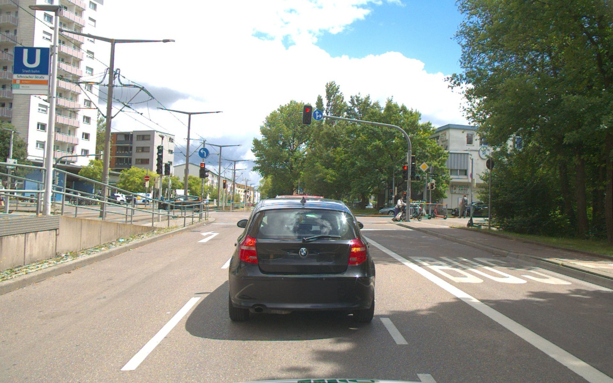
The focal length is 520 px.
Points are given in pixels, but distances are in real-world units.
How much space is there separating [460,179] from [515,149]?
140ft

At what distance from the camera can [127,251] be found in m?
12.7

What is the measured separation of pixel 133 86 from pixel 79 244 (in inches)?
765

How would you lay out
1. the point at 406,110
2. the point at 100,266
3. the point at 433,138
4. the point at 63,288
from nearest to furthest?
the point at 63,288
the point at 100,266
the point at 406,110
the point at 433,138

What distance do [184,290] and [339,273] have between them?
11.1ft

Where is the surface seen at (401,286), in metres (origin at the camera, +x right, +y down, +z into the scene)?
(1.49, 1.56, 8.56)

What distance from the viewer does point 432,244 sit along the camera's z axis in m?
16.2

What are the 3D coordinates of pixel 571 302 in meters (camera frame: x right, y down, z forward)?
(3.81, 1.59, 7.55)

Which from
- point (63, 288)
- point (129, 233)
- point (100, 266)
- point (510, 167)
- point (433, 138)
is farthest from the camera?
point (433, 138)

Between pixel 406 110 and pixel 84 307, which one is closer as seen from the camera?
pixel 84 307

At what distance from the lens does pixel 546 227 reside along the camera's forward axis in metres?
20.3

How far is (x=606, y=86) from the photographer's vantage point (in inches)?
636

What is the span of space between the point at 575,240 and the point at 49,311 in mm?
16222

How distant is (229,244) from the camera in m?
15.6

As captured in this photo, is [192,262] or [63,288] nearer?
[63,288]

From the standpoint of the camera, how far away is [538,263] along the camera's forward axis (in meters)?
11.9

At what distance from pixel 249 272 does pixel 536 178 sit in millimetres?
19672

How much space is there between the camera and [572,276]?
404 inches

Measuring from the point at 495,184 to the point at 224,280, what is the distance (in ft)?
55.2

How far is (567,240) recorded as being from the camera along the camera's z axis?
56.0 feet

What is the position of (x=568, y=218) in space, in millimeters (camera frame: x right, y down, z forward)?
(10907, 1224, 21890)

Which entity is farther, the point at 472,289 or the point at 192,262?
the point at 192,262

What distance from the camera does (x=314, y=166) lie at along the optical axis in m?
74.6
